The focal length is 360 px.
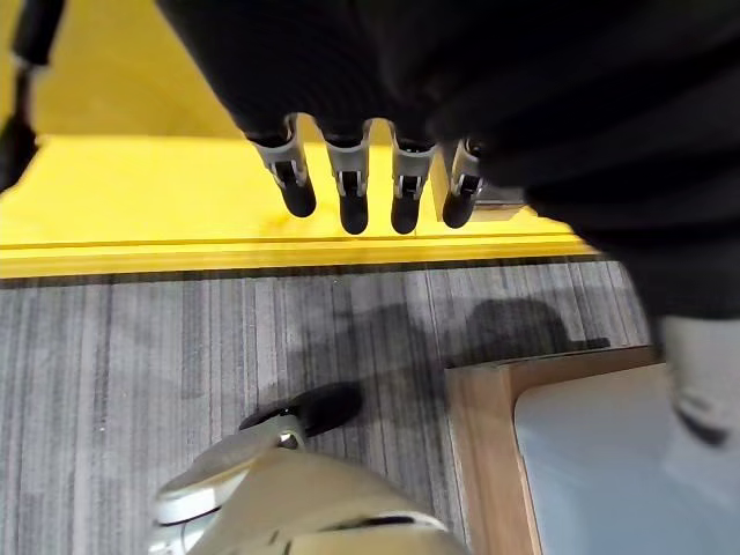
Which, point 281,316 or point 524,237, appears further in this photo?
point 281,316

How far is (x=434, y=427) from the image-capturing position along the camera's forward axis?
23.74 inches

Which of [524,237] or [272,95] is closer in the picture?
[272,95]

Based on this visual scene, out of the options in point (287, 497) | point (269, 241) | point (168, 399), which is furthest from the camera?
point (168, 399)

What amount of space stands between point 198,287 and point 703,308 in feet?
2.058

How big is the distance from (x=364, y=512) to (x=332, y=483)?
3.2cm

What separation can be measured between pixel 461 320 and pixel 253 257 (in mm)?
389

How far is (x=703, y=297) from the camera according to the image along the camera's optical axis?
0.289 ft

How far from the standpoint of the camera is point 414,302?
64.8 centimetres

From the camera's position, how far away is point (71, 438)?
1.671 ft

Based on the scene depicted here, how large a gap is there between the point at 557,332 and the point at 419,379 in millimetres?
290

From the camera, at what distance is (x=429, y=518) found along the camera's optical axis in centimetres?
16.5

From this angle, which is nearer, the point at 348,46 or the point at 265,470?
the point at 348,46

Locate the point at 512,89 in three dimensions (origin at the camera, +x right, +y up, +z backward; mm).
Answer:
(22, 34, -59)

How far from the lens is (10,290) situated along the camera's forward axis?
53.4 centimetres

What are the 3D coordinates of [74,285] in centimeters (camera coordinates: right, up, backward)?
(-46.9, 2.1, -55.3)

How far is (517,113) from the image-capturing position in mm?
62

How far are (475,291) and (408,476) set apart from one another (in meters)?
0.340

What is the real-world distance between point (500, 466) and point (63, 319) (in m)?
0.683

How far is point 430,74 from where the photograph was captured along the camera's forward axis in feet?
0.201

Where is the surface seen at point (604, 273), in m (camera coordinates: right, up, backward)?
(0.460, 0.051, -0.738)

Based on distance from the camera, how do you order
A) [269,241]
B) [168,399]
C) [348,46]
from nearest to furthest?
1. [348,46]
2. [269,241]
3. [168,399]

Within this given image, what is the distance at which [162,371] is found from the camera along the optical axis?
551mm
